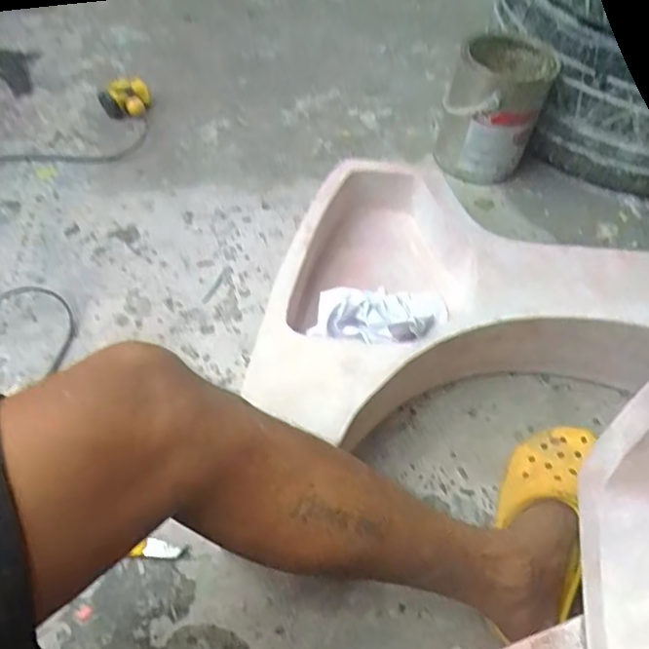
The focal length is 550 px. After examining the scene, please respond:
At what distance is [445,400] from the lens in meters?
0.769

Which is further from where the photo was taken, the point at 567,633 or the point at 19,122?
the point at 19,122

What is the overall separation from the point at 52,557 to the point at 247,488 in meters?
0.127

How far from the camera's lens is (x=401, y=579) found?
1.615ft

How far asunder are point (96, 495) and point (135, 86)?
0.887m

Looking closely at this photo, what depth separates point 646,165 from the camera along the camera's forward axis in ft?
3.197

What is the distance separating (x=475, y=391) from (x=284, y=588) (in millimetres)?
365

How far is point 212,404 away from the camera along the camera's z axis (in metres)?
0.374

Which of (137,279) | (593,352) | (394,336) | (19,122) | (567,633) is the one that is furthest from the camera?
(19,122)

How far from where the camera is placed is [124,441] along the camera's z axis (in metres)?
0.334

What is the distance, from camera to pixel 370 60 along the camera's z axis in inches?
47.73

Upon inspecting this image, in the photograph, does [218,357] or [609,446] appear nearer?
[609,446]

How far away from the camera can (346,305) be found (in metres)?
0.664

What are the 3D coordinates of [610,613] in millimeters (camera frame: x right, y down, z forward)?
(175, 176, 337)

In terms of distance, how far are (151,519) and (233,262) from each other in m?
0.584

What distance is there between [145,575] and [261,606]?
0.131 m

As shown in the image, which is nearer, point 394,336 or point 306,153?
point 394,336

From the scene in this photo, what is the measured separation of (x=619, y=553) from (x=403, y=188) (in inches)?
24.85

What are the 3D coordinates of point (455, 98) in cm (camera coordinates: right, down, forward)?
(23.3, -40.1, 98.2)

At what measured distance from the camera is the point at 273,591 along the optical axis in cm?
60.9

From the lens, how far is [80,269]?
0.860 meters

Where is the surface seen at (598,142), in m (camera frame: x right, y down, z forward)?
(0.492, -0.326, 0.990)

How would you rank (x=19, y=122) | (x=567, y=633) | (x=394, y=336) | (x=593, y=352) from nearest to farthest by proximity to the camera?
(x=567, y=633)
(x=394, y=336)
(x=593, y=352)
(x=19, y=122)
